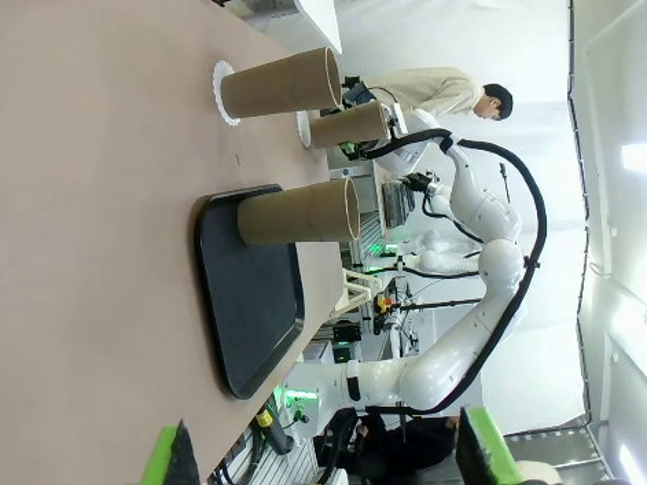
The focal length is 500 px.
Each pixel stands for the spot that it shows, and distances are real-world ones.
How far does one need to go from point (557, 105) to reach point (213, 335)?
10.721ft

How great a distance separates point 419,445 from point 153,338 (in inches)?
112.14

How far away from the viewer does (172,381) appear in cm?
48.1

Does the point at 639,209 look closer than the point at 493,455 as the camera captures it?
No

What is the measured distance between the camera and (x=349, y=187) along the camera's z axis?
68.1 centimetres

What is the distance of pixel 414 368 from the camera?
1.065m

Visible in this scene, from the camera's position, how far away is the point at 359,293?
238.9 centimetres

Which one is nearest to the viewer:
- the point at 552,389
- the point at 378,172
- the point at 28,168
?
the point at 28,168

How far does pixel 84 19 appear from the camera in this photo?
0.389 meters

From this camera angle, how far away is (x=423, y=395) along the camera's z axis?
1.035m

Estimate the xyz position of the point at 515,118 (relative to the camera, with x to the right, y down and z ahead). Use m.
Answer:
(1.313, -0.851, 3.183)

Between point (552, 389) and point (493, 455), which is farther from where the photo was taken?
point (552, 389)

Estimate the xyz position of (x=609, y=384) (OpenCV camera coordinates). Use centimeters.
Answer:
(244.0, 120.5, 367.0)

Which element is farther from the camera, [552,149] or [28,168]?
[552,149]

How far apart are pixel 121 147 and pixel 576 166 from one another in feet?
11.620

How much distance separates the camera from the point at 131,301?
436 millimetres

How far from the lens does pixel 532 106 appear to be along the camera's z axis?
3.140m

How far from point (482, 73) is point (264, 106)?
2.793m

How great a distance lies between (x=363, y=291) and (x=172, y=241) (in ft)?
5.989

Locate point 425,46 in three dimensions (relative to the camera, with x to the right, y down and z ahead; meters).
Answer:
(0.647, -1.262, 2.995)

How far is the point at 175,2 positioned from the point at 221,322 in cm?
40.3

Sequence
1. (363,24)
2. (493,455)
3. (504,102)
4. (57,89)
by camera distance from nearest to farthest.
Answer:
(493,455) < (57,89) < (504,102) < (363,24)

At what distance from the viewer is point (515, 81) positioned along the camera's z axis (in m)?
3.061
